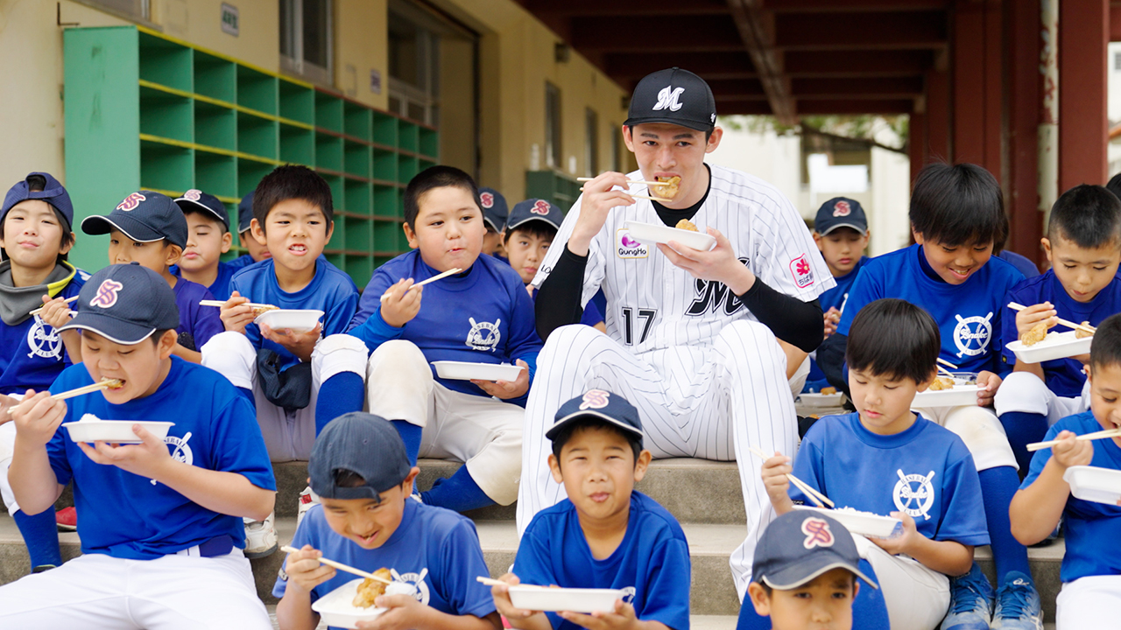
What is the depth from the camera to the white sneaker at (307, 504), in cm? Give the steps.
Opposite edges: (318, 496), (297, 519)
Actual size parallel to the image plane ≈ 8.3 cm
Size in pixels = √((318 − 297)² + (519 − 496)²) = 31 px
Focal length ≈ 980 px
Depth = focal length × actual size / size in pixels = 980 × 8.3 / 31 = 262.4 cm
